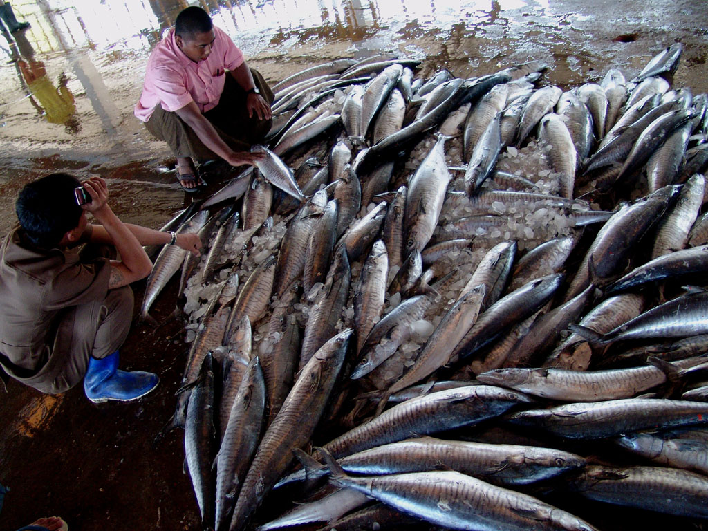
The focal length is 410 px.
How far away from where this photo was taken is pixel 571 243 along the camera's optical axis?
262 cm

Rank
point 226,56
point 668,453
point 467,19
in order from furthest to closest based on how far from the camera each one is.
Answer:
1. point 467,19
2. point 226,56
3. point 668,453

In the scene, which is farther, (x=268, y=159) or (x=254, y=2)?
(x=254, y=2)

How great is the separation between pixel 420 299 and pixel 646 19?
546cm

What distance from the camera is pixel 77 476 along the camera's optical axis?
2.37m

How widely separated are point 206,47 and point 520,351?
337cm

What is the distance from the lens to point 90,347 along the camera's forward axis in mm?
2523

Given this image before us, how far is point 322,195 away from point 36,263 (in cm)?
197

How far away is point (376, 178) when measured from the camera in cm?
356

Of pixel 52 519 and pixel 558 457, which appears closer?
pixel 558 457

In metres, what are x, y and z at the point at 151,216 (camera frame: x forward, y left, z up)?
(4.21, 2.10, 0.51)

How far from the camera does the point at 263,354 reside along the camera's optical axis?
2555 millimetres

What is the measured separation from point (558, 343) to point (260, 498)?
1732 mm

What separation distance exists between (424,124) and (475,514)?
10.5ft

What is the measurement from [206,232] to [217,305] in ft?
3.11

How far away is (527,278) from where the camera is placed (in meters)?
2.56

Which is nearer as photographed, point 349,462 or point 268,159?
point 349,462

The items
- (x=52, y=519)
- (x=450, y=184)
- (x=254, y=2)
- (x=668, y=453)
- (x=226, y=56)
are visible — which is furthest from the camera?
(x=254, y=2)

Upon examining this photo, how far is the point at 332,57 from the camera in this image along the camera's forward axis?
21.4 feet

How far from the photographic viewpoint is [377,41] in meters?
6.57

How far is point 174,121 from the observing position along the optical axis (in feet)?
12.9

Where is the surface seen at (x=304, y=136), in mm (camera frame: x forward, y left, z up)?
(4328, 527, 1375)

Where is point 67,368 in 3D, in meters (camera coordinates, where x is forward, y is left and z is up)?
(2.50, 1.76, -0.64)
